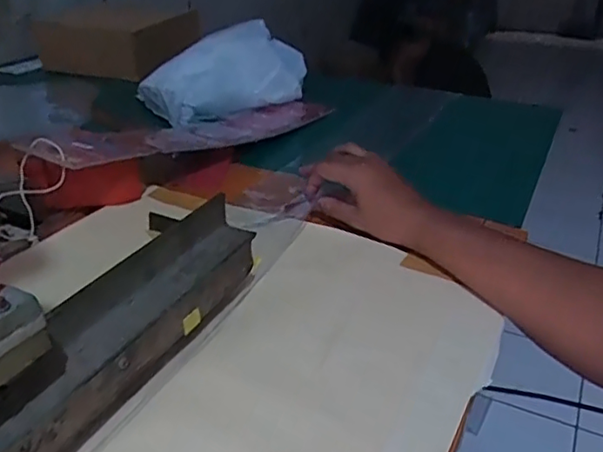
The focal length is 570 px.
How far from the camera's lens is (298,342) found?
477 mm

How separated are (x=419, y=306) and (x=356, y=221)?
13.8 centimetres

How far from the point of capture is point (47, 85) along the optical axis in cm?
138.5

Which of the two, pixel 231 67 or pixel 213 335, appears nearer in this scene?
pixel 213 335

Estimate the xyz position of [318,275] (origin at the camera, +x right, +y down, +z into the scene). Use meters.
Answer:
(0.016, 0.049, 0.567)

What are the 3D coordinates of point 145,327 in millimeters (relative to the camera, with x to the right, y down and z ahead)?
(-114, 74, 418)

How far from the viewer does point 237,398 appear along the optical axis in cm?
42.0

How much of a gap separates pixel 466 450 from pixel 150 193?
1044mm

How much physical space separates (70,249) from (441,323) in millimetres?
373

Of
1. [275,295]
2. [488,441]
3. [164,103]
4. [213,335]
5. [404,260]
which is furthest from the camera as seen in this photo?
[488,441]

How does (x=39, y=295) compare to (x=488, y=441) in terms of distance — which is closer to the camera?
(x=39, y=295)

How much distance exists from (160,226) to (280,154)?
0.464 metres

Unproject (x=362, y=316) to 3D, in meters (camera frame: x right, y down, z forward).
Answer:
(0.054, 0.081, 0.507)

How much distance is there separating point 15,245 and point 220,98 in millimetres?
468

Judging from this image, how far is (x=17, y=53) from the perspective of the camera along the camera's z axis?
70.35 inches

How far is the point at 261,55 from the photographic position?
1.014 metres

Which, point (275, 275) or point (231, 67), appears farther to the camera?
point (231, 67)

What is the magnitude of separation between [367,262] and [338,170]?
10.8 cm

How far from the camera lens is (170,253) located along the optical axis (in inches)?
18.59

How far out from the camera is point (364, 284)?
555mm

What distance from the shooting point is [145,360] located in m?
0.412

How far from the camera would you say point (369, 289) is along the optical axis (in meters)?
0.545

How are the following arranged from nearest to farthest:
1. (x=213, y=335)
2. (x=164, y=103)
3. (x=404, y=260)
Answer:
(x=213, y=335) < (x=404, y=260) < (x=164, y=103)
